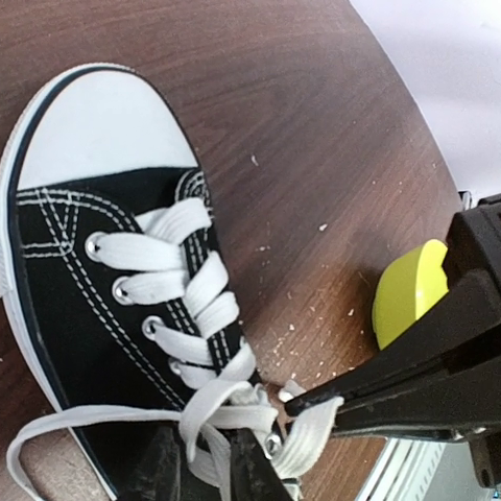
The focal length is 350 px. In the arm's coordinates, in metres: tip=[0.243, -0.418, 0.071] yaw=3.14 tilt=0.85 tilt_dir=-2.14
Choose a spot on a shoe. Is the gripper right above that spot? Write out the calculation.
Shoe: pixel (111, 273)
Going straight down, the gripper lands at: (205, 443)
Gap right in the image: about -0.023 m
Gap up in the image: about 0.053 m
Image right, in the arm's axes = (cos(yaw), sin(yaw)) = (cos(3.14), sin(3.14)) = (-1.000, 0.002)
Image up, in the arm's axes = (-sin(yaw), cos(yaw)) = (-0.002, -1.000)
Move = gap right * image right + gap up * image up = -0.023 * (-1.000, 0.002) + 0.053 * (-0.002, -1.000) = (0.023, -0.053) m
Target = tip + move = (0.243, -0.418) + (0.023, -0.053) = (0.266, -0.471) m
Distance to move = sqrt(0.023^2 + (-0.053)^2) = 0.058 m
Lined up (within 0.02 m)? 0.058 >= 0.02, so no
